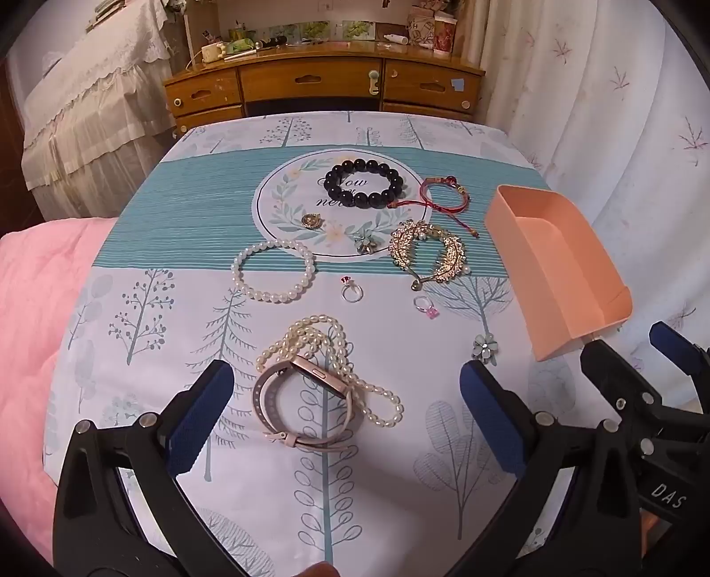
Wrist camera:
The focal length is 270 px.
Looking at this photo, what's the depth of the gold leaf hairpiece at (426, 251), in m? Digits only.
0.254

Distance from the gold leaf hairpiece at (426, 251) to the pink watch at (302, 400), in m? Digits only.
0.173

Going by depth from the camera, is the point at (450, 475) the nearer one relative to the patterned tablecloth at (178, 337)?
Yes.

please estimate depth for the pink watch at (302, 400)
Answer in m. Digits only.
0.177

